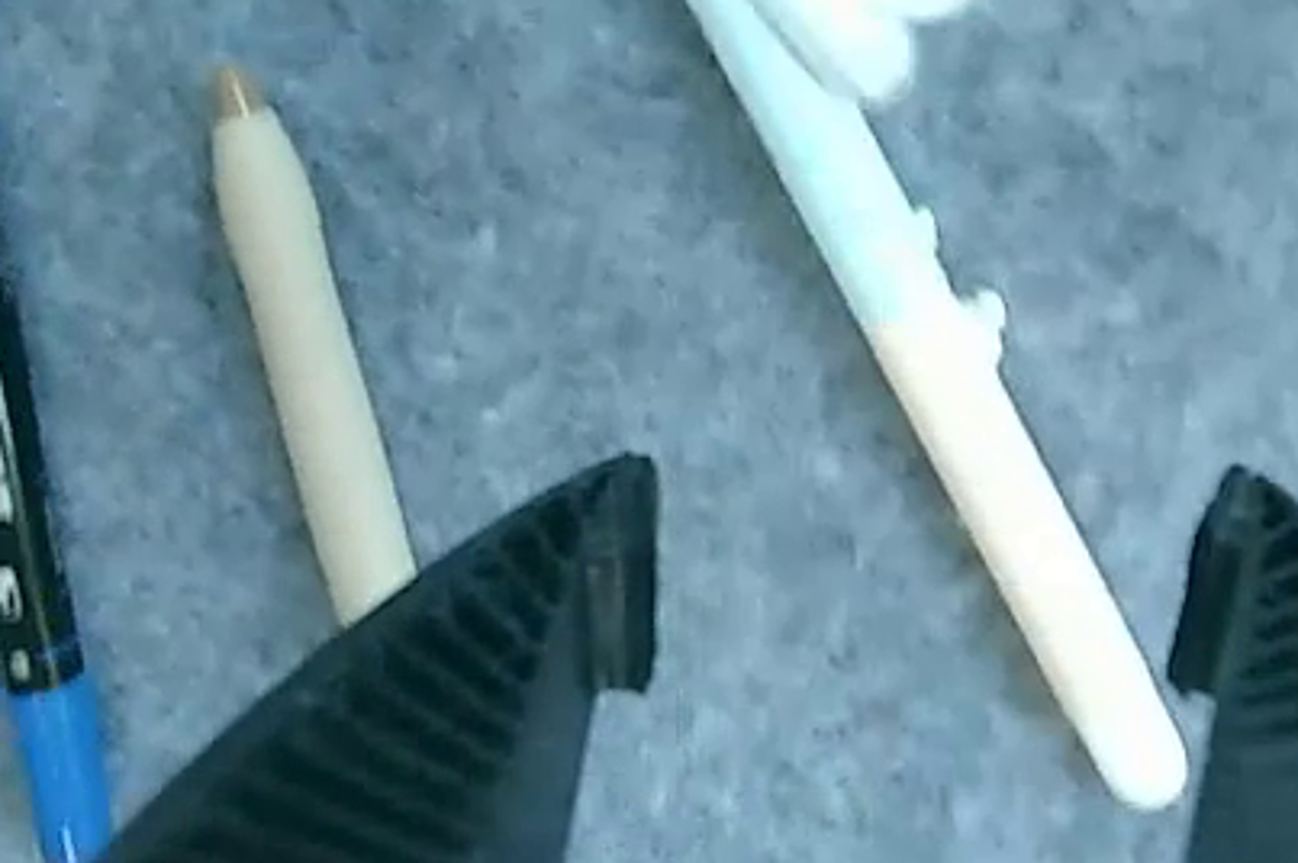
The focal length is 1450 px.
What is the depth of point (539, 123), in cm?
17.8
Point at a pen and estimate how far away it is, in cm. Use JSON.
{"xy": [259, 175], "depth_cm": 17.2}
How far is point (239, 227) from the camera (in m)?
0.174
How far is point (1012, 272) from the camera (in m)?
0.182
